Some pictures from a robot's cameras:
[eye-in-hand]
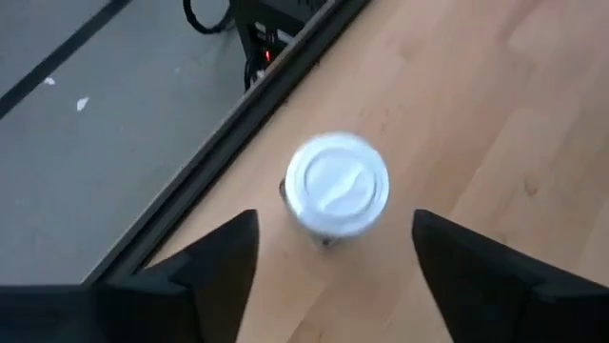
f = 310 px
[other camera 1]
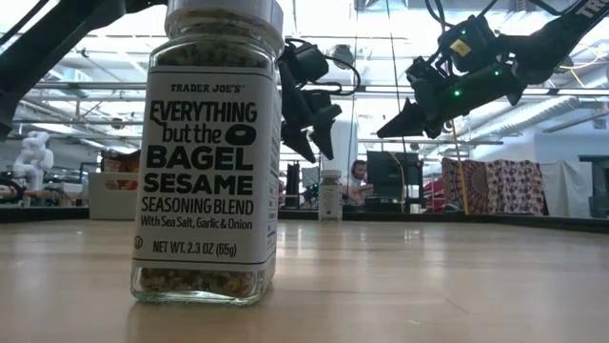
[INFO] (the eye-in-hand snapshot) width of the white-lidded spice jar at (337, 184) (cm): 4.4
